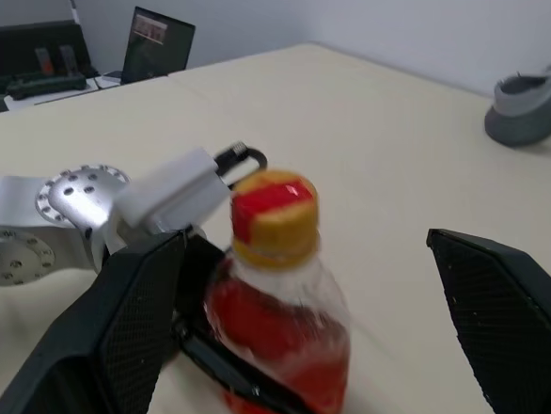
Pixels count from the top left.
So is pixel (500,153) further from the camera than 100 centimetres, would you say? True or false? false
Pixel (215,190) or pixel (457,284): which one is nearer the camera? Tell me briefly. Pixel (457,284) is nearer.
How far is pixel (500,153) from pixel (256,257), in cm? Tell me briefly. Roughly 50.3 centimetres.
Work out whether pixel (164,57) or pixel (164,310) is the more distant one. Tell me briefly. Pixel (164,57), by depth.
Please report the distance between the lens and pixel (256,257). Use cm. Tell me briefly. The camera is 12.8 centimetres from pixel (256,257).
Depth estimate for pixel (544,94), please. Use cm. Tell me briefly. Around 44.6 centimetres.
